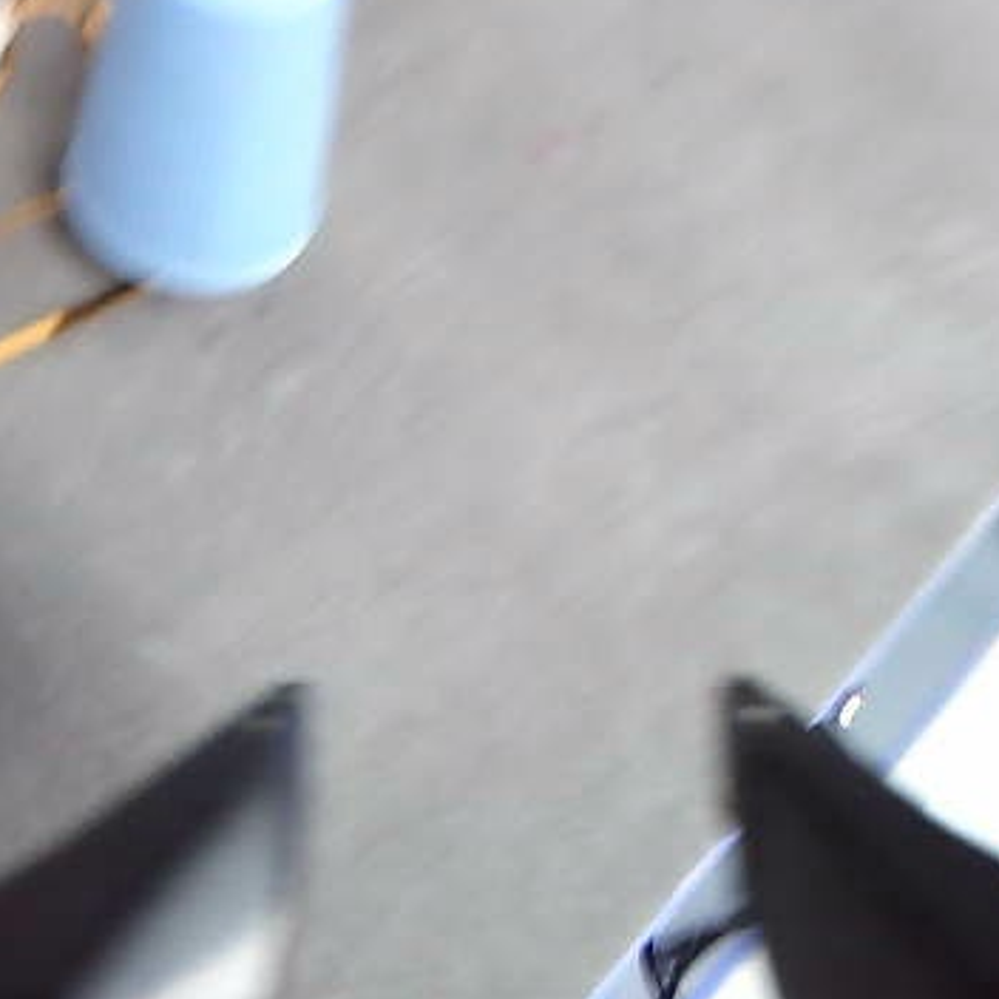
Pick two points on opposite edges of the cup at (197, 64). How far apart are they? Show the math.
Actual span: about 7.1 cm
Opposite edges: (104, 38), (336, 103)
Span in the image = sqrt((336 - 104)^2 + (103 - 38)^2) = 241 px
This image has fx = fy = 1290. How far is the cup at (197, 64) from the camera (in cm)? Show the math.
Distance = focal length * actual span / span in the image = 1290 * 7.1 / 241 = 38.0 cm
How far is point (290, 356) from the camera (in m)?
0.478
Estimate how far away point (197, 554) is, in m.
0.430
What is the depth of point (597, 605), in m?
0.473
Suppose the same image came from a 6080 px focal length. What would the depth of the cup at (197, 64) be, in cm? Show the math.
Distance = focal length * actual span / span in the image = 6080 * 7.1 / 241 = 179.1 cm
